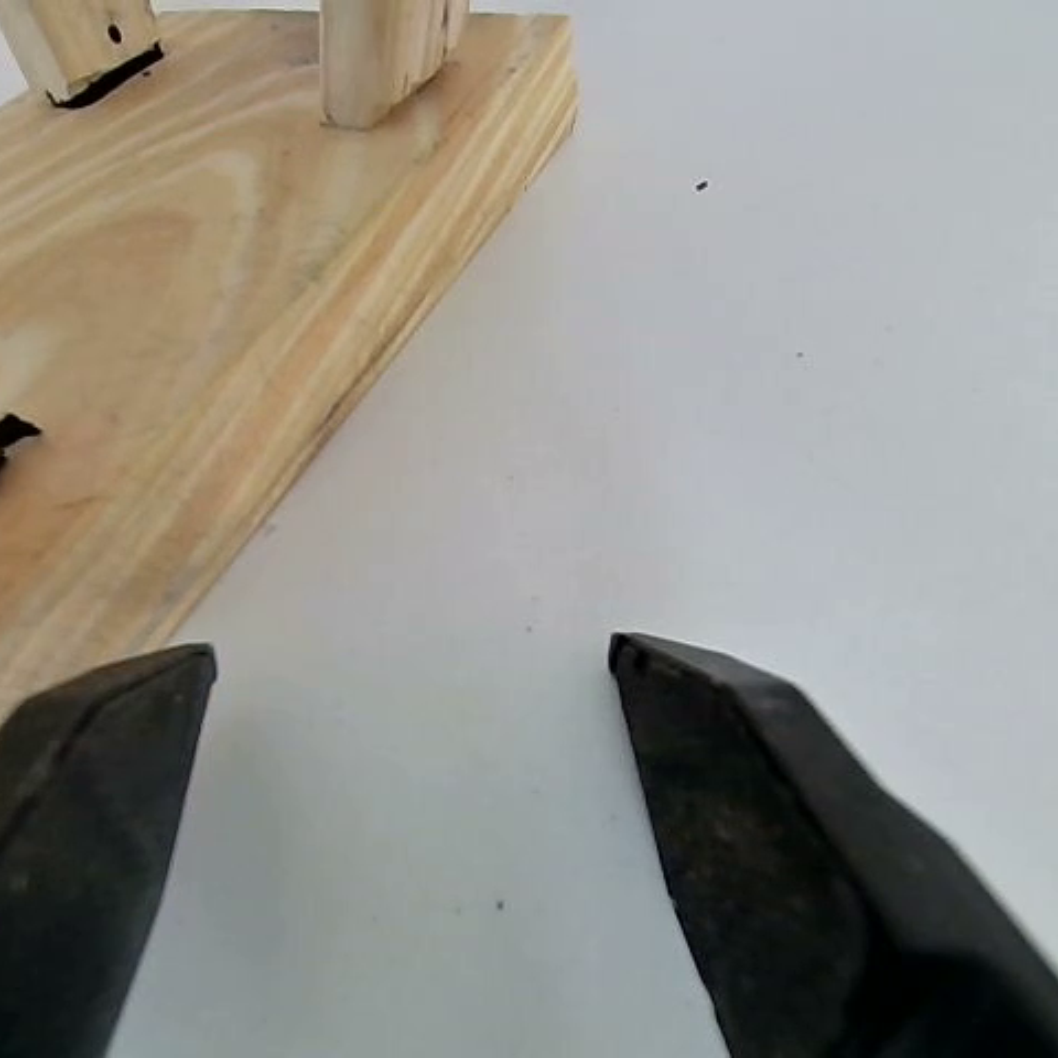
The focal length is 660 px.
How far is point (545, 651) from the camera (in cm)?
10.7
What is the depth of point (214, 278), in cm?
13.6
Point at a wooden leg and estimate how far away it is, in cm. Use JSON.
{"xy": [382, 45], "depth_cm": 14.6}
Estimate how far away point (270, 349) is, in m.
0.122
